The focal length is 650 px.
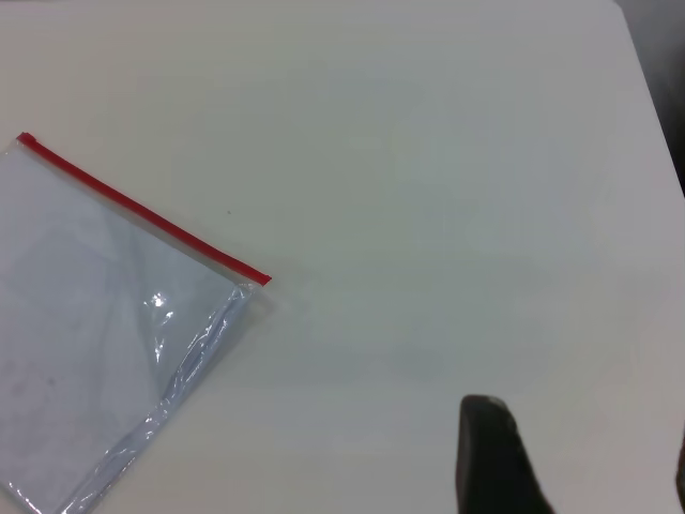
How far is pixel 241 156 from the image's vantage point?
61.7cm

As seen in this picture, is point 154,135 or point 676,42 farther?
point 676,42

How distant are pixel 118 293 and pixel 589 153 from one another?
43.7 centimetres

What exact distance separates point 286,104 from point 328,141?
0.215 ft

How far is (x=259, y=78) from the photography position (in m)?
0.672

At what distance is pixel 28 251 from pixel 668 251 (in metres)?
0.543

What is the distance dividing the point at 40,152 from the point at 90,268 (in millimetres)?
150

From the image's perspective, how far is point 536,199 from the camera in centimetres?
58.1

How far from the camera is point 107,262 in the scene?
55.8cm

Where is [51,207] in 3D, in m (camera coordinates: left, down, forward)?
(0.256, -0.050, 0.591)

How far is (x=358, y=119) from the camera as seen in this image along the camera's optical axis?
63.8 cm

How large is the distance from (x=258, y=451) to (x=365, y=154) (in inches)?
11.40

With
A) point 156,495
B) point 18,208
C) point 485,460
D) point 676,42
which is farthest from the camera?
point 676,42

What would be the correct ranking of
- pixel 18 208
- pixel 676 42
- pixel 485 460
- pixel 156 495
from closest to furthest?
pixel 485 460 → pixel 156 495 → pixel 18 208 → pixel 676 42

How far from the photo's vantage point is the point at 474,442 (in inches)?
4.10

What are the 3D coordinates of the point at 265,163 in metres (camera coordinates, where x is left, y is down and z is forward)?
(0.067, -0.093, 0.612)

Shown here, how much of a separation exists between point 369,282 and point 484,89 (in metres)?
0.250

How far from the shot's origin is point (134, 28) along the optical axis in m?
0.719

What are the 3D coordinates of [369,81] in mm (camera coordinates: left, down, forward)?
(-34, -184, 664)

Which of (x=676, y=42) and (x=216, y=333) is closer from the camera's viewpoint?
(x=216, y=333)

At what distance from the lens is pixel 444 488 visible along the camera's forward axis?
0.455 m

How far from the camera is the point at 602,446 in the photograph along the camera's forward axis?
46.6cm

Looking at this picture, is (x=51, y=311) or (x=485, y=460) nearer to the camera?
(x=485, y=460)
